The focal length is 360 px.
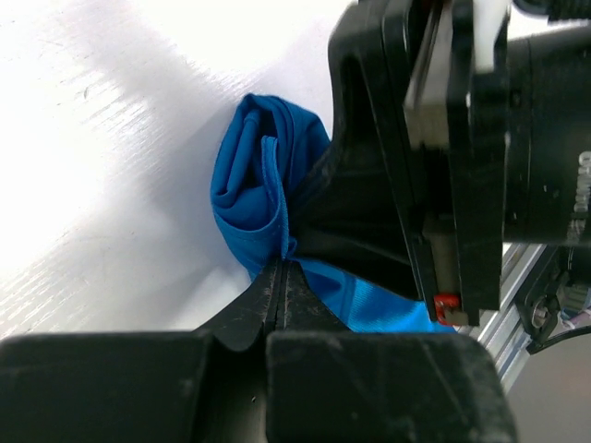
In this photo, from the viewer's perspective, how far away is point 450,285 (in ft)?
0.370

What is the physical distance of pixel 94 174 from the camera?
0.466ft

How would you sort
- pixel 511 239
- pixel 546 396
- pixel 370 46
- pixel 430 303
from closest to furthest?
pixel 370 46, pixel 511 239, pixel 430 303, pixel 546 396

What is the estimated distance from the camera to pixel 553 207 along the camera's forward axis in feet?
0.282

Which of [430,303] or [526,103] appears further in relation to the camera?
[430,303]

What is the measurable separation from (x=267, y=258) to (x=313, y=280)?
3.1 centimetres

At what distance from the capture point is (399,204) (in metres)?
0.100

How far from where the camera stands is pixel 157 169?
15.5cm

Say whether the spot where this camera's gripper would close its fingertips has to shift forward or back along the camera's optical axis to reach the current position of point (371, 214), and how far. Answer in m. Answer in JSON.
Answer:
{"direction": "back", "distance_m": 0.020}

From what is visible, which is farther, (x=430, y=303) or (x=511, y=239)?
(x=430, y=303)

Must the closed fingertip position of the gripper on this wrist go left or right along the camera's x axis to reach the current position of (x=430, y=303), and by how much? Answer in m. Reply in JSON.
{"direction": "right", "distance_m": 0.051}

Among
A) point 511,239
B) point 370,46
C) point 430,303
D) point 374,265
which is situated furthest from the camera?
point 374,265

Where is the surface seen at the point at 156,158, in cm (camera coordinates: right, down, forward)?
(-6.1, -2.9, 15.4)

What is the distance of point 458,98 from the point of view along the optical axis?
0.199ft

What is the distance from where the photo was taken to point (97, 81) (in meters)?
0.139

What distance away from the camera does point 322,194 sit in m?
0.132

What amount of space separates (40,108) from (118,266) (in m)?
0.066

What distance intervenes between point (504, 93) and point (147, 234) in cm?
14.1

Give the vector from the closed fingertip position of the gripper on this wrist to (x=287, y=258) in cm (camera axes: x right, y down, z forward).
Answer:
(0.1, -0.2, 0.8)

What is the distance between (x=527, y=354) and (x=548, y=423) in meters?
0.117

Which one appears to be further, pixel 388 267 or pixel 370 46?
pixel 388 267

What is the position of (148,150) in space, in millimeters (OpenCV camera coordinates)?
(-63, -32, 152)

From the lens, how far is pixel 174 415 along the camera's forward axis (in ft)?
0.099

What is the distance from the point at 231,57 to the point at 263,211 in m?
0.076

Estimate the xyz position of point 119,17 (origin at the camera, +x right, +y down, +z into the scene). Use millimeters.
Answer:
(-70, -82, 140)

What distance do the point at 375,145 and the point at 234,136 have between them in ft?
0.267

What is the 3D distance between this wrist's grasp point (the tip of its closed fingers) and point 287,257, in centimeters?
0.8
